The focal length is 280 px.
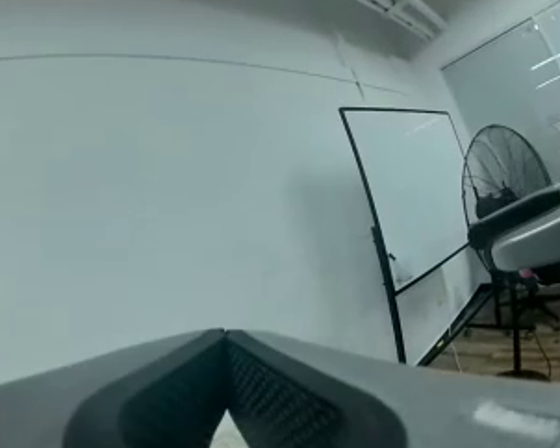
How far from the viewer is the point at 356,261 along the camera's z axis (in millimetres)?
1584

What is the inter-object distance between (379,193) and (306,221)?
1.201 ft

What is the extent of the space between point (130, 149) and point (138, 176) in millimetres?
117

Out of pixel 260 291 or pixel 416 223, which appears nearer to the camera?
pixel 260 291

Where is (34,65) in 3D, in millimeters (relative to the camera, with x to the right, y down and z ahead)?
(-936, -614, 714)

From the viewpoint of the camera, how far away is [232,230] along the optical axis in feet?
3.77

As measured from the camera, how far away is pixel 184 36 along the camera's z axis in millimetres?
1155

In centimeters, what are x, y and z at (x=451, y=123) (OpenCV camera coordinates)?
(126.9, -69.1, 186.7)

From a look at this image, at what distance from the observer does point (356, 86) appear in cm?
196.4

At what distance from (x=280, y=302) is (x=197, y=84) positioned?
1.07 meters

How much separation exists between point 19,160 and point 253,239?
96.5 centimetres

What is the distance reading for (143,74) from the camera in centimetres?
99.8

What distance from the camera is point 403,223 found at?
1334 millimetres

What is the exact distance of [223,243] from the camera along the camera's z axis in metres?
1.11

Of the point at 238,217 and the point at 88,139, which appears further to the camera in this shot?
the point at 238,217

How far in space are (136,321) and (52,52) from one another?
1.13 metres

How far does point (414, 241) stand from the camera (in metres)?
1.35

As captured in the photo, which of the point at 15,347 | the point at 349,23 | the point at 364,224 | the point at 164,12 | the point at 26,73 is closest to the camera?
the point at 15,347

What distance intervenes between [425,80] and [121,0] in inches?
115.02

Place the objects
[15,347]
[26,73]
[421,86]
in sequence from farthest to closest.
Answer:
[421,86]
[26,73]
[15,347]

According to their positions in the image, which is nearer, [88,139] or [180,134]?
[88,139]

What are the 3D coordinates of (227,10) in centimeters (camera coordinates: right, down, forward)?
(-26.5, -127.6, 136.3)

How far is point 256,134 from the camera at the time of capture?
1.31 m
